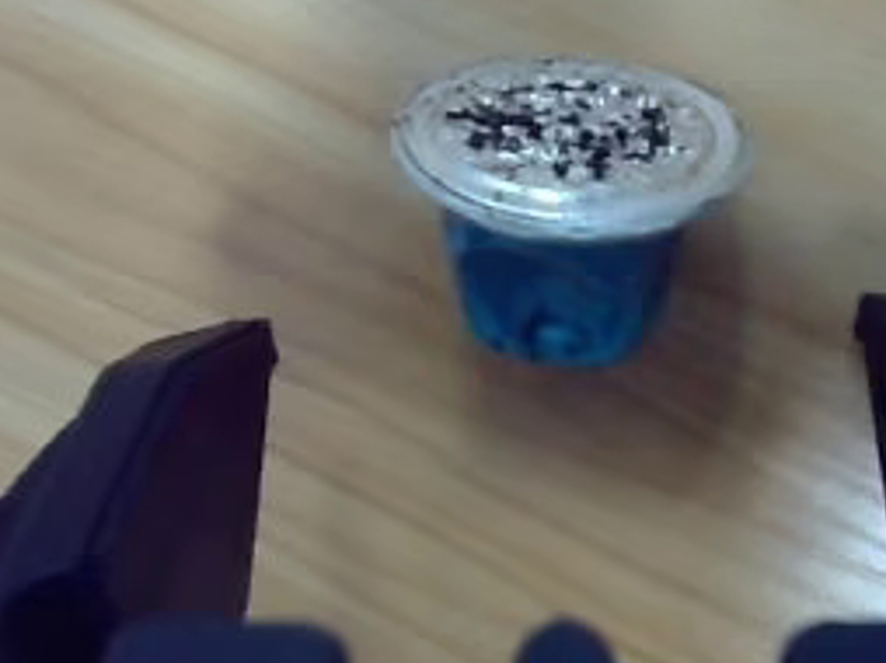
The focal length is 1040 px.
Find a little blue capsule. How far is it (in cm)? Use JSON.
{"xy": [566, 211], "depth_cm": 9.4}
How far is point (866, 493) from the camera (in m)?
0.125
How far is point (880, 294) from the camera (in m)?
0.117
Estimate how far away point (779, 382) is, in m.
0.124
